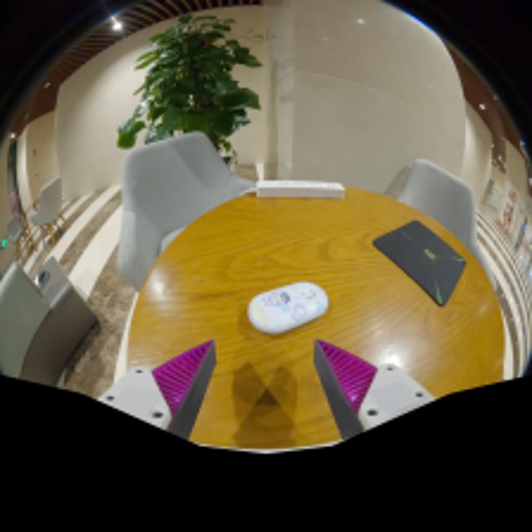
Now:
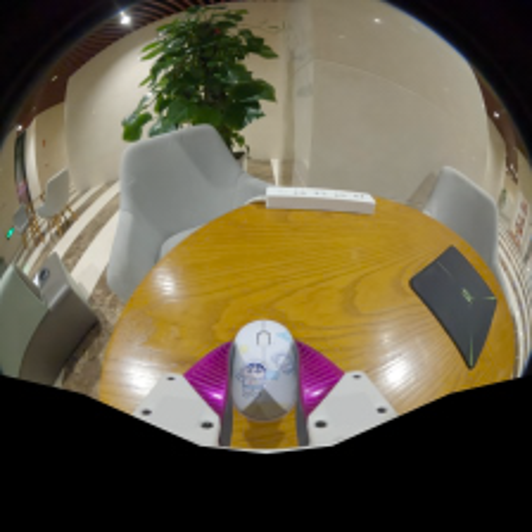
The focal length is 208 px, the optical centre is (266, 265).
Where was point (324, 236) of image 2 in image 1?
[303, 214]
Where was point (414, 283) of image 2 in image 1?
[377, 243]
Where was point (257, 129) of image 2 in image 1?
[243, 135]
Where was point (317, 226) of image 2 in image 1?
[297, 208]
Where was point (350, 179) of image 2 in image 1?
[328, 176]
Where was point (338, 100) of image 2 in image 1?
[316, 107]
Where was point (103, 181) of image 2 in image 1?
[92, 190]
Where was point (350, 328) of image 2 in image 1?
[325, 269]
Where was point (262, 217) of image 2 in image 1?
[254, 203]
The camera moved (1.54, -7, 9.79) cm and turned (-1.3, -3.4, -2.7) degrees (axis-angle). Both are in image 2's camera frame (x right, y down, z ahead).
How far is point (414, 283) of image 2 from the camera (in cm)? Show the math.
In image 1: (377, 243)
Lens distortion: too large to triangulate
Depth by eye ≈ 26.2 cm
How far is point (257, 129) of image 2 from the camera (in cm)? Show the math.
In image 1: (243, 135)
Lens distortion: too large to triangulate
Depth by eye ≈ 261.5 cm
